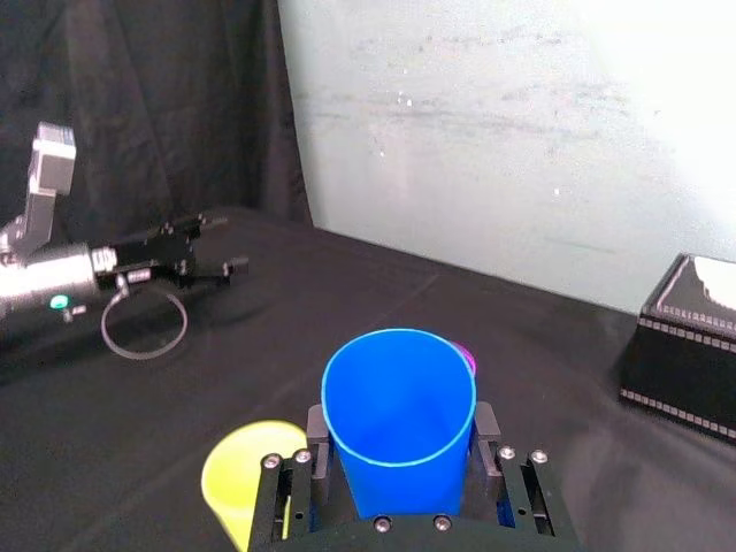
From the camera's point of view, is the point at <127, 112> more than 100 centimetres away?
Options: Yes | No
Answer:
No
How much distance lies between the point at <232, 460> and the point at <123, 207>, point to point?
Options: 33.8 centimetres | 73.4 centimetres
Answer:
73.4 centimetres
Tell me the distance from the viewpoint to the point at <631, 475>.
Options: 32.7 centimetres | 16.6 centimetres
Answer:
32.7 centimetres
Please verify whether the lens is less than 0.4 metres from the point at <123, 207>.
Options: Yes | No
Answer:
No
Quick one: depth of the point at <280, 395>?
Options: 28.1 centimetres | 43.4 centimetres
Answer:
43.4 centimetres
